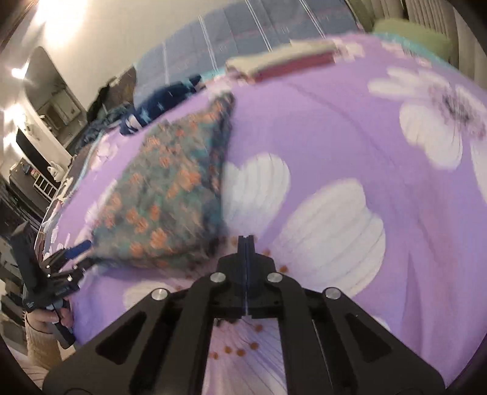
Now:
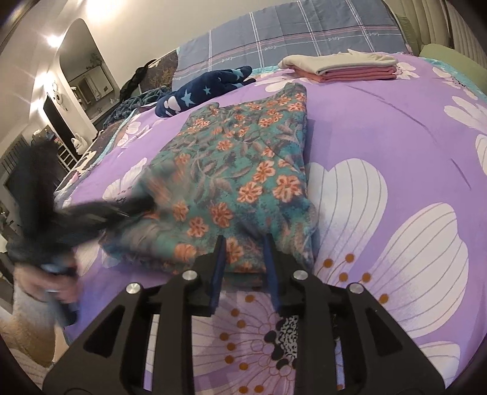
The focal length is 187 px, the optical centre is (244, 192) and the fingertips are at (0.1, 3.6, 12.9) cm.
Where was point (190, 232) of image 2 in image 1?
[137, 230]
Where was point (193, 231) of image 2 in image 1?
[139, 229]
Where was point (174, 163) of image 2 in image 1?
[130, 181]
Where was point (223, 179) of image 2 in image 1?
[159, 187]
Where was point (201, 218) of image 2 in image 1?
[144, 218]
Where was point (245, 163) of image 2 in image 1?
[173, 172]
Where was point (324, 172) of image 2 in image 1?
[236, 168]
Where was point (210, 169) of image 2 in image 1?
[153, 182]
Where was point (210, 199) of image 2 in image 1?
[151, 203]
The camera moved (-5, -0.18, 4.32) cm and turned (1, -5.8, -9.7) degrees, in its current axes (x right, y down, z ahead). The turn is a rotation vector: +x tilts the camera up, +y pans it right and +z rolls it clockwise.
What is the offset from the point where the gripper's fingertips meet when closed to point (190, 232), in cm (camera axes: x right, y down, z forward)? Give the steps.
Same point in image 1: (137, 230)
Lens distortion: too large to triangulate
Estimated depth ≈ 14.0 cm
Right of the camera ≈ -4.2 cm
Down from the camera ≈ 3.1 cm
From the fingertips = (right, down, depth) - fingertips = (-4.2, 3.1, 14.0) - (0.1, 3.6, 12.9) = (-4.3, -0.5, 1.1) cm
Would the fingertips close on that exact spot? maybe
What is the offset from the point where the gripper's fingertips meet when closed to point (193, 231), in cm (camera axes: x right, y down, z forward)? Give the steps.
Same point in image 1: (139, 229)
Lens distortion: too large to triangulate
Estimated depth ≈ 14.0 cm
Right of the camera = (x - centre x) · depth / focal length = (193 - 244) · 14.0 / 187 = -3.8 cm
Down from the camera = (y - centre y) · depth / focal length = (231 - 192) · 14.0 / 187 = 2.9 cm
From the fingertips = (right, down, depth) - fingertips = (-3.8, 2.9, 14.0) - (0.1, 3.6, 12.9) = (-3.9, -0.7, 1.1) cm
Would the fingertips close on that exact spot? maybe
